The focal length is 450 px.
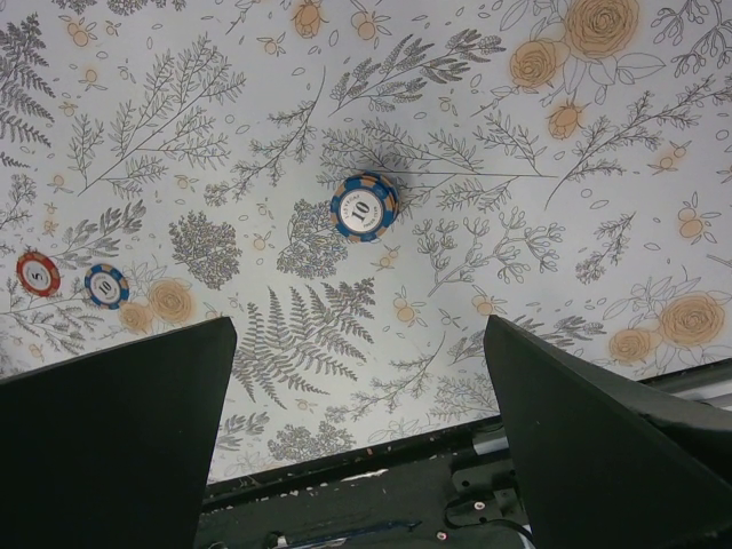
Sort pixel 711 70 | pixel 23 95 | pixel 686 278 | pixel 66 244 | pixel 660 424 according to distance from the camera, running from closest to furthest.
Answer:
pixel 660 424, pixel 711 70, pixel 686 278, pixel 23 95, pixel 66 244

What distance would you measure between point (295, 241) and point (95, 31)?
20.0cm

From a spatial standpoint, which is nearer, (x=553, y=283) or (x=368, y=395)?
(x=553, y=283)

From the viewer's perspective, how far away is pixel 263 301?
35.5 centimetres

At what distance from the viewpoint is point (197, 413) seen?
121 millimetres

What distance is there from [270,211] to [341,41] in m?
0.124

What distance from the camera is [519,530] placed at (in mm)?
341

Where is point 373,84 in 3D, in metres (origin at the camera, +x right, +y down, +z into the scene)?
(0.006, -0.124, 0.288)

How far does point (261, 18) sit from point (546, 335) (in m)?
0.291

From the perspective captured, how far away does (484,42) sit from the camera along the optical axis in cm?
27.0

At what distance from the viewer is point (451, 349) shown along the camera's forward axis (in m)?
0.341

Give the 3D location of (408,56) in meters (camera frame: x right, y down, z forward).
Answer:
(0.028, -0.138, 0.279)

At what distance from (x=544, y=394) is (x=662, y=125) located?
24.5 centimetres

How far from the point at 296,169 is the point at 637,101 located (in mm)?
219

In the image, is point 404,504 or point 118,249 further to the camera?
point 404,504

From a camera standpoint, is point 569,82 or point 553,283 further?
point 553,283

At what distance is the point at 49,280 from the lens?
382 mm

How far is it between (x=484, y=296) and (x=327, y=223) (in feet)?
0.409

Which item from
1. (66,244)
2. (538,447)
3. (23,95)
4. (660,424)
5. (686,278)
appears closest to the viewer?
(660,424)

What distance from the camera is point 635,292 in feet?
0.994

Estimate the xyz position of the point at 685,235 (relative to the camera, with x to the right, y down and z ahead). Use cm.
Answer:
(20.7, -2.6, 28.5)

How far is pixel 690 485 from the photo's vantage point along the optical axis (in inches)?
2.39

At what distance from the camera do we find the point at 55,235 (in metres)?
0.369
